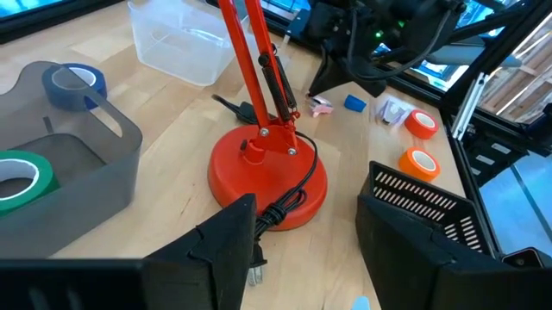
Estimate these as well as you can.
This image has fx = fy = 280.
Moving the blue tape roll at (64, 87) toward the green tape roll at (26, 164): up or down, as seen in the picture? down
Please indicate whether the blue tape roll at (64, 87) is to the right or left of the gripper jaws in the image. left
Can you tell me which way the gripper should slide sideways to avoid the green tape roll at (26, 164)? right
